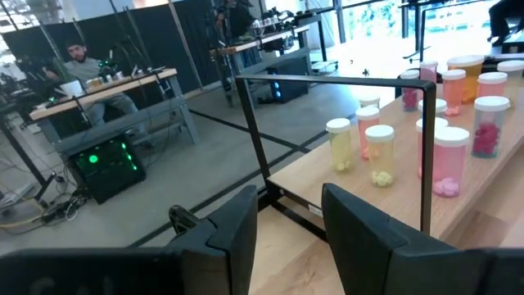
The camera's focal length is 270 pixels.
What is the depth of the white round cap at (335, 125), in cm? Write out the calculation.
True span ≈ 2.7 cm
Opposite edges: (326, 125), (350, 125)
Apparent span = 350 - 326 = 24 px
Depth = focal length * true span / apparent span = 270 * 2.7 / 24 = 30.4 cm
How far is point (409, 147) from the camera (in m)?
0.34
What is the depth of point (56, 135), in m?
2.43
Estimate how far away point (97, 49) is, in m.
3.26
